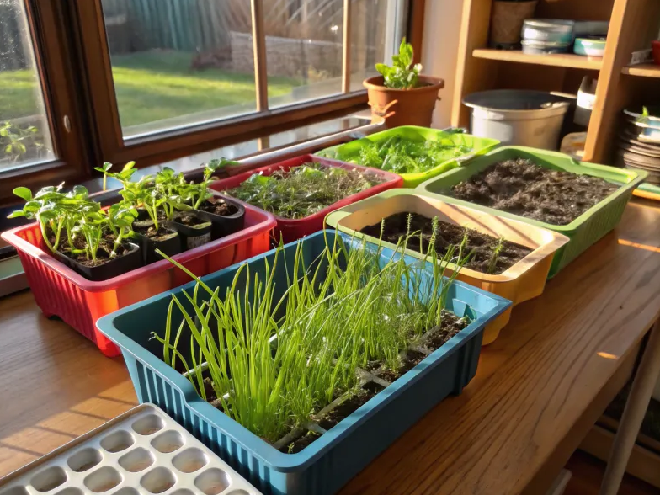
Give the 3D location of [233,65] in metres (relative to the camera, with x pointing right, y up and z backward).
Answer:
(-0.25, 0.48, -1.52)

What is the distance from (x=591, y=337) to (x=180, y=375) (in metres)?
0.60

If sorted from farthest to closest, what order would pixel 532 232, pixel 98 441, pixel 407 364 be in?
pixel 532 232 → pixel 407 364 → pixel 98 441

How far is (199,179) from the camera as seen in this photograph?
4.08ft

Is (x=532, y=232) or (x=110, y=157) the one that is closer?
(x=532, y=232)

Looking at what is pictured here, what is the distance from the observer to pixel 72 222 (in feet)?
2.80

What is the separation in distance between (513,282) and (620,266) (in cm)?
36

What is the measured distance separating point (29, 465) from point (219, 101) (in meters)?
1.15

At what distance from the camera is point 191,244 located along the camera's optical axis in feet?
2.96

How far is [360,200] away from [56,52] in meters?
0.65

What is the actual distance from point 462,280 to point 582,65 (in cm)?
85

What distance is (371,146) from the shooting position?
1431 mm

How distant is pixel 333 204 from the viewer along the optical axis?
1074 mm

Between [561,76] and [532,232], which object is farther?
[561,76]

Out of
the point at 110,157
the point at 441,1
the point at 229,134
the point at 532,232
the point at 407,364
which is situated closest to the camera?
the point at 407,364

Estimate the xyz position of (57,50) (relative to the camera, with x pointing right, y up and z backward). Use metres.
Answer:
(-0.52, 0.38, -1.12)

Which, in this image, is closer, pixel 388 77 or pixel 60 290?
pixel 60 290

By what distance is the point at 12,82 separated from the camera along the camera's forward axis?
3.66ft

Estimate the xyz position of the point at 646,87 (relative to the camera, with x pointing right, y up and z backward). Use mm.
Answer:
(836, 424, -1540)

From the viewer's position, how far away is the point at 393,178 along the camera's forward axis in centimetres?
122

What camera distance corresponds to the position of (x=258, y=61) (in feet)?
5.03

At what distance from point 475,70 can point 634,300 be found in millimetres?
939

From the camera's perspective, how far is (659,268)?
3.47ft
